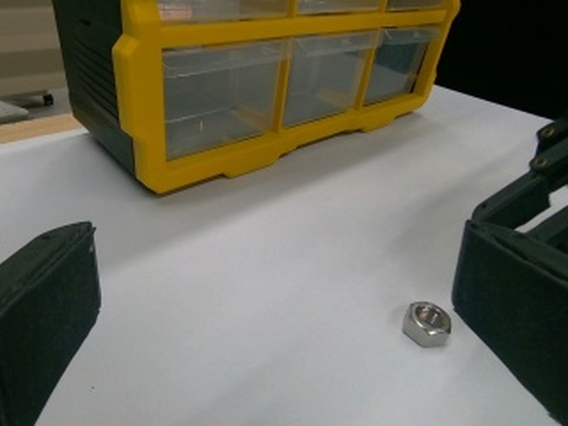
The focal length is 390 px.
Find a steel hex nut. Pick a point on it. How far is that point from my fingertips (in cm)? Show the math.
Where the fingertips would meet: pixel (267, 238), depth ≈ 11.4 cm
Steel hex nut: pixel (426, 325), depth ≈ 19.7 cm
Ahead = object depth − fingertip depth = 19.7 − 11.4 = 8.3 cm
Right of the fingertips ≈ 8.9 cm
Down from the fingertips ≈ 5.0 cm
Straight-line distance = √(ahead² + right² + down²) = √(8.3² + 8.9² + 5.0²) = 13.2 cm
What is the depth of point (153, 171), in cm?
26.9
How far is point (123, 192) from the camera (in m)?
0.299
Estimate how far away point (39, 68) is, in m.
1.110
